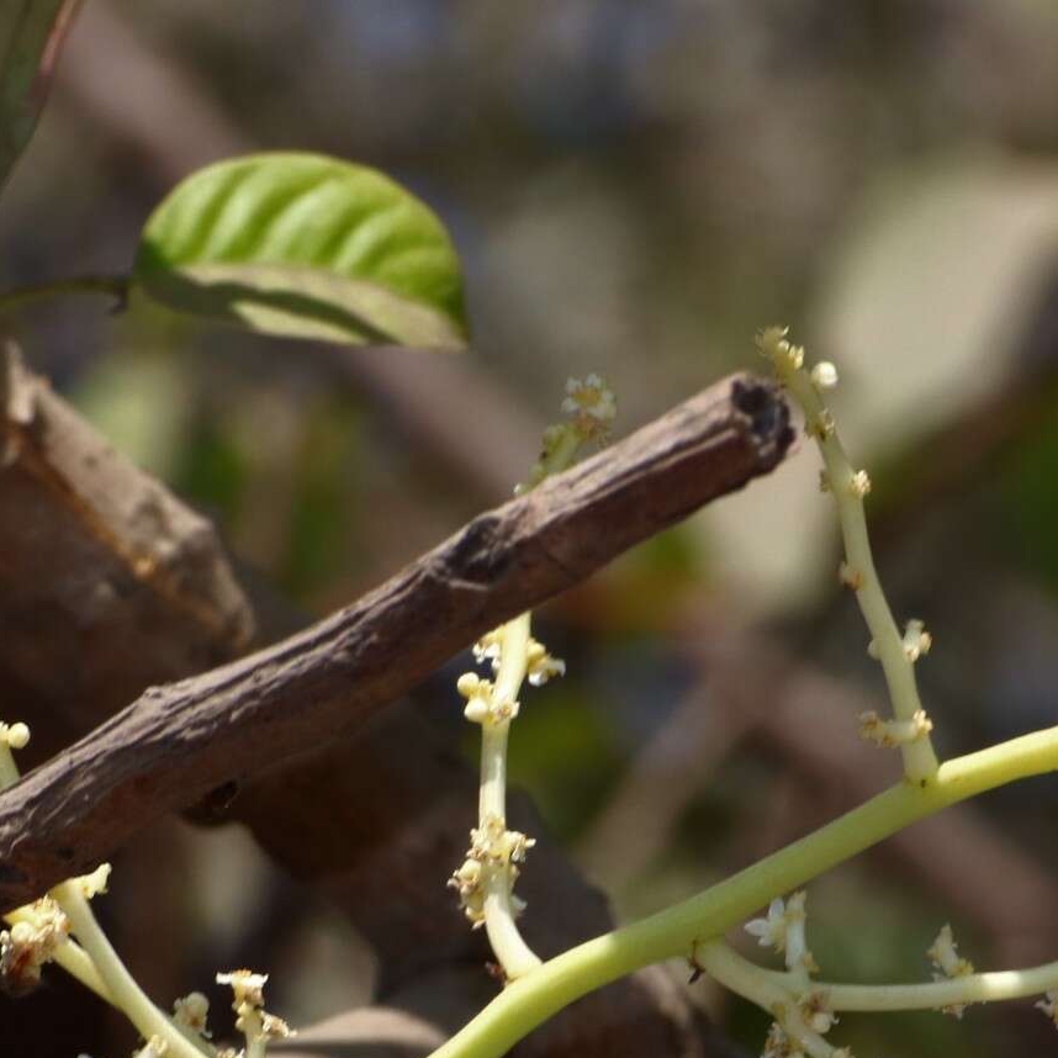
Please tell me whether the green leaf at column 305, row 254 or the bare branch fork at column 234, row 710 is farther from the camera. the green leaf
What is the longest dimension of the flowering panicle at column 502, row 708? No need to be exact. 5 centimeters
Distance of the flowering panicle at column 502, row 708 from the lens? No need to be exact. 30 centimeters
